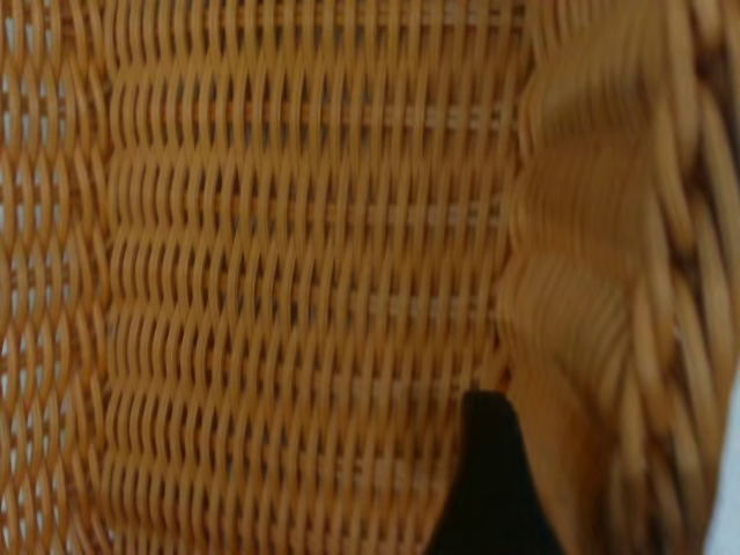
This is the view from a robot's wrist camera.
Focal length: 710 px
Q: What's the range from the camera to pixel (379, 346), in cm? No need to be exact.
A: ~19 centimeters
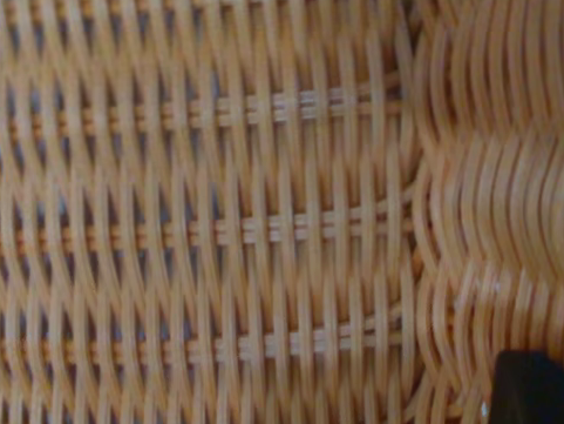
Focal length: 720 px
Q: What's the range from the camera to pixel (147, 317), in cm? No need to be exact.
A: ~17 centimeters
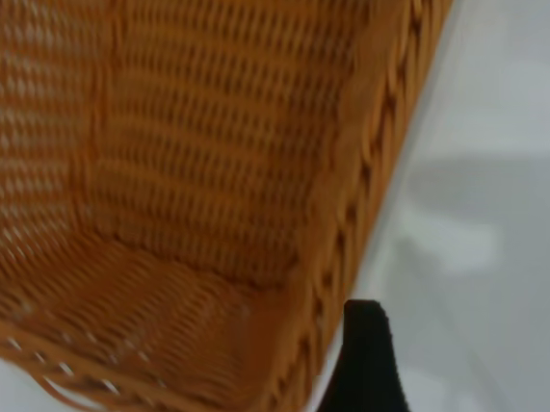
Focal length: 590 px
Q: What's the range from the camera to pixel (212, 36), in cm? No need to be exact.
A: ~28 centimeters
